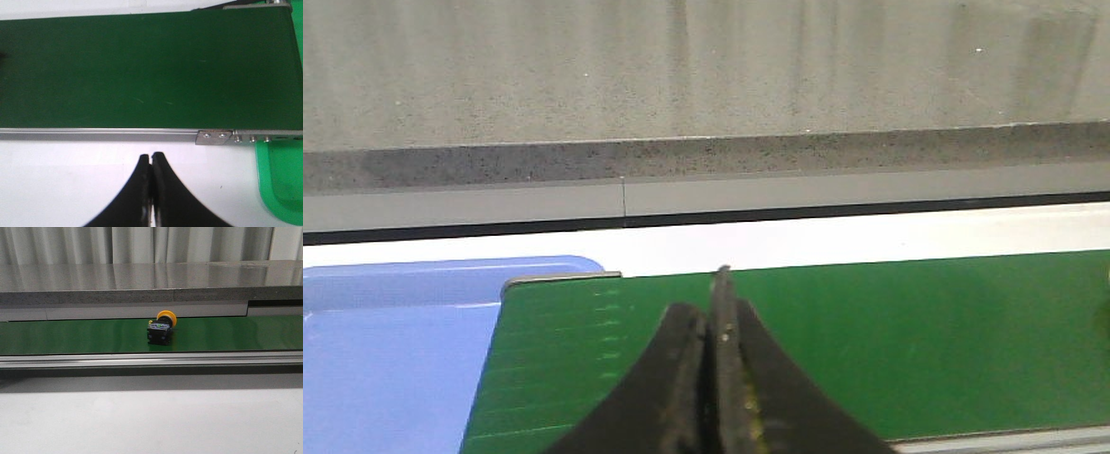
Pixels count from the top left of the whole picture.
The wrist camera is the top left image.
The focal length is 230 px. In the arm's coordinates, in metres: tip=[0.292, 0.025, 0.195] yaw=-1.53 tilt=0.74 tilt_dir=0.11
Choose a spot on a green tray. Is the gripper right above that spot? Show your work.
Green tray: at (281, 179)
Going straight down, the gripper lands at: (164, 186)
Gap right in the image ≈ 0.136 m
Gap up in the image ≈ 0.007 m
Image right, in the arm's axes = (cos(yaw), sin(yaw)) = (cos(-1.53), sin(-1.53)) = (0.041, -0.999)
Image up, in the arm's axes = (-sin(yaw), cos(yaw)) = (0.999, 0.041)
Move = gap right · image right + gap up · image up = 0.136 · (0.041, -0.999) + 0.007 · (0.999, 0.041) = (0.013, -0.136) m
Target = tip + move = (0.292, 0.025) + (0.013, -0.136) = (0.305, -0.111) m
Distance to move = √(0.013² + (-0.136)²) = 0.137 m
Lined up (within 0.02 m)? 0.137 ≥ 0.02, so no
